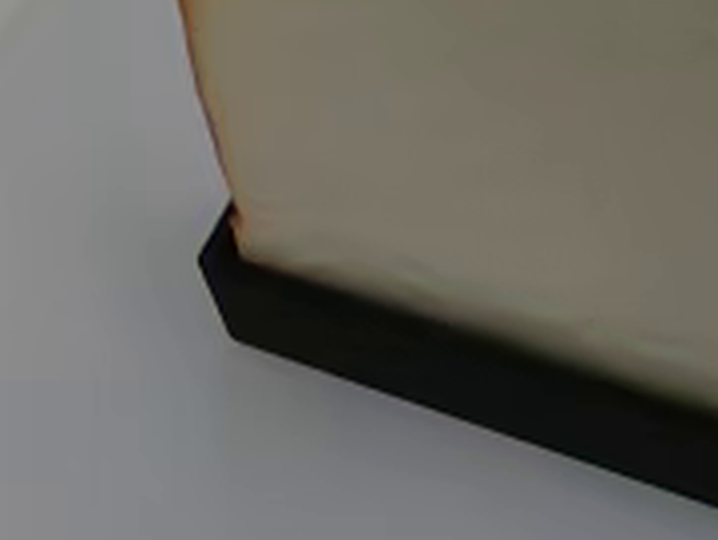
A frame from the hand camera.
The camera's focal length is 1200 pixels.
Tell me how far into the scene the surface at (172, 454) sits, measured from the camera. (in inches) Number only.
8.9

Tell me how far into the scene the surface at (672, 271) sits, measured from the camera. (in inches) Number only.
7.0

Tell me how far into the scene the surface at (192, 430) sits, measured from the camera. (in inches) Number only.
9.0

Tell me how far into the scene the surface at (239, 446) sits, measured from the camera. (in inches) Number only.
8.9

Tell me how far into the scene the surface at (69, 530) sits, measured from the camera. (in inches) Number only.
8.7

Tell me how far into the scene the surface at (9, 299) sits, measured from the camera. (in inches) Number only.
9.7

